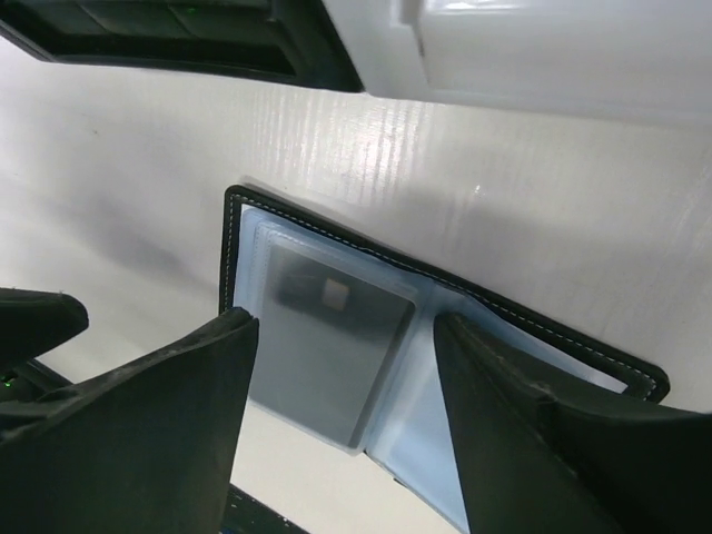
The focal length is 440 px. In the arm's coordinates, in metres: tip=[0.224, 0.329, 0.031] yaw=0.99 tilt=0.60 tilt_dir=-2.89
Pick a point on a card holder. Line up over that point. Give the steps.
Card holder: at (347, 308)
Going straight down, the gripper lands at: (359, 303)
Gap right in the picture ≈ -0.005 m
Gap up in the picture ≈ -0.003 m
Picture right, in the arm's axes = (cos(yaw), sin(yaw)) = (cos(0.99), sin(0.99)) = (0.549, 0.836)
Picture up, in the arm's axes = (-sin(yaw), cos(yaw)) = (-0.836, 0.549)
Move = gap right × picture right + gap up × picture up = -0.005 × (0.549, 0.836) + (-0.003) × (-0.836, 0.549) = (0.000, -0.006) m
New position = tip + move = (0.224, 0.329) + (0.000, -0.006) = (0.224, 0.323) m
Distance to move = √(0.000² + (-0.006)²) = 0.006 m
Lined up before moving (within 0.02 m)? 0.006 < 0.02, so yes
